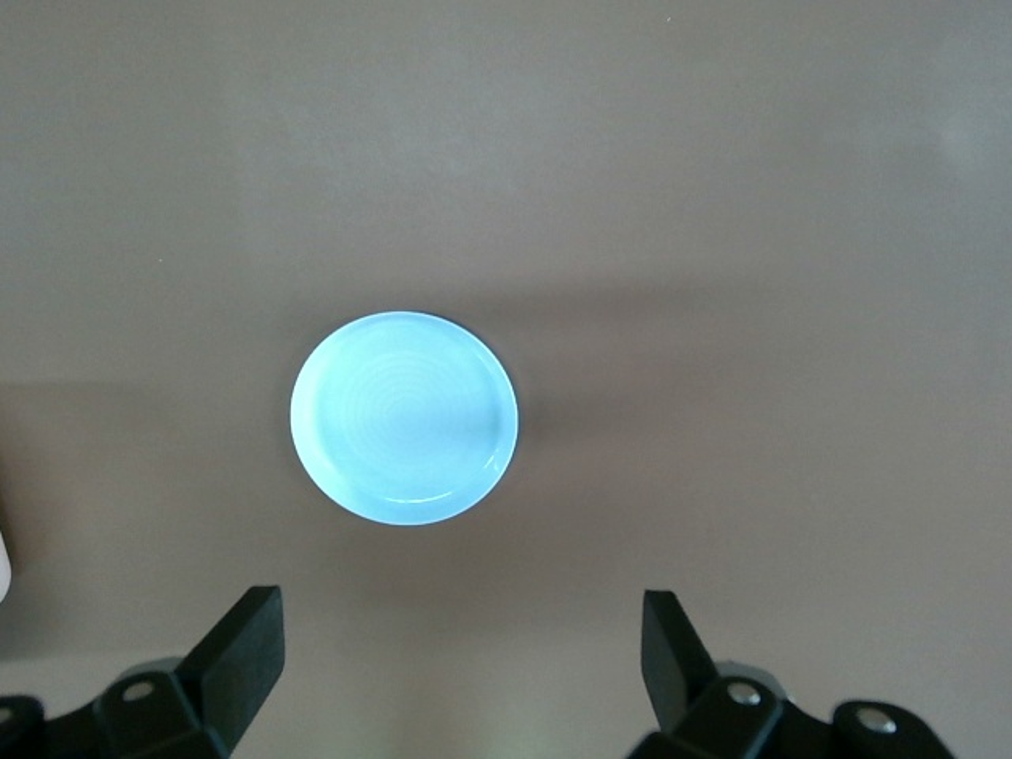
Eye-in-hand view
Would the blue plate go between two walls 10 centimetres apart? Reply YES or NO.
NO

